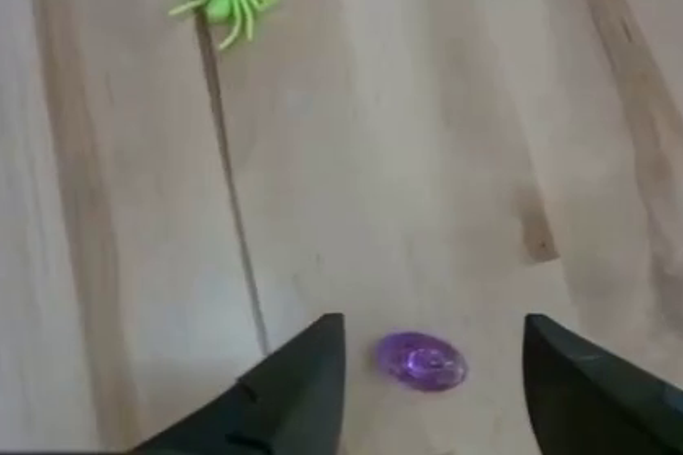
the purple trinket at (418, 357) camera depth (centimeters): 14.3
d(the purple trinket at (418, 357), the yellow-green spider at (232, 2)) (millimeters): 115
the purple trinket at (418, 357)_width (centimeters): 1.5
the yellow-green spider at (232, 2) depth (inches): 6.0
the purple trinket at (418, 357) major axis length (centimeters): 2.4
